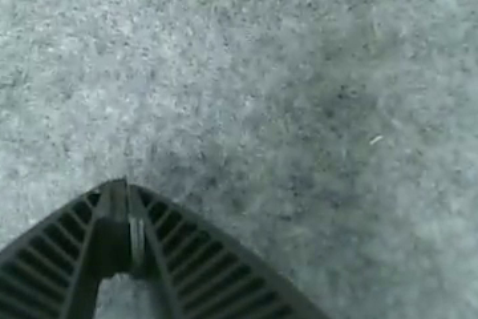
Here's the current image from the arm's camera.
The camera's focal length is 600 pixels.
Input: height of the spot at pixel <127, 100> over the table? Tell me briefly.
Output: It's 0.0 cm up.
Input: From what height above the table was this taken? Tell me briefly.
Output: The camera is at 16.0 cm.
